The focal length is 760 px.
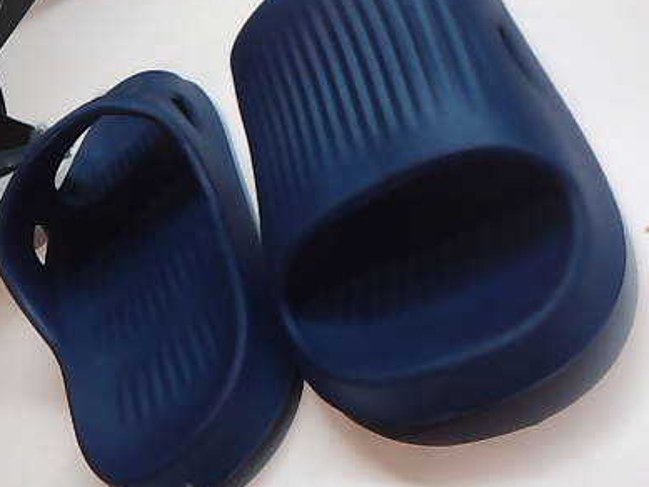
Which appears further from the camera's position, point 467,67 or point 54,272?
point 54,272

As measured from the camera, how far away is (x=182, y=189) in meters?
0.341

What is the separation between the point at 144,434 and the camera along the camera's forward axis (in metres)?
0.253

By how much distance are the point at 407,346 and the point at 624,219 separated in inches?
2.86

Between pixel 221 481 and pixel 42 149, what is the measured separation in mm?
193

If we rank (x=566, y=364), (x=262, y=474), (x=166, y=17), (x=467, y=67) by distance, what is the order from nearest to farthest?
(x=566, y=364), (x=467, y=67), (x=262, y=474), (x=166, y=17)

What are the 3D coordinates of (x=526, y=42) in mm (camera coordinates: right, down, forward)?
(73, -73, 276)

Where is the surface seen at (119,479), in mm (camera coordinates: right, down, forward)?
(-66, 76, 246)

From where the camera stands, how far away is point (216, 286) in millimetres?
283

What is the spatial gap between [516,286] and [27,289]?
228 millimetres

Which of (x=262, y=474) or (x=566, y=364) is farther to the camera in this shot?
(x=262, y=474)

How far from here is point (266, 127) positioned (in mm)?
248

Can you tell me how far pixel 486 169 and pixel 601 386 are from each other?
66 mm

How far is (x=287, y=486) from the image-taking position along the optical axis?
0.775 feet

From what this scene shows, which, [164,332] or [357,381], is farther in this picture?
[164,332]

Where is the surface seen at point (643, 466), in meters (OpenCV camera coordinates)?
(0.071, 0.050, 0.180)

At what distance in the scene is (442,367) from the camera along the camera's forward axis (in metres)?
0.192

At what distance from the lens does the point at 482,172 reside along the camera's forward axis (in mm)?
224

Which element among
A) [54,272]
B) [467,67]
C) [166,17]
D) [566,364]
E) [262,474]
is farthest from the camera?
[166,17]

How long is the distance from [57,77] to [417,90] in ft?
1.750

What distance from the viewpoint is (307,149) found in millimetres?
230

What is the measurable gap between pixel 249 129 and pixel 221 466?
112 millimetres

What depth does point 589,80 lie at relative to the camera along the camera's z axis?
26.1 centimetres
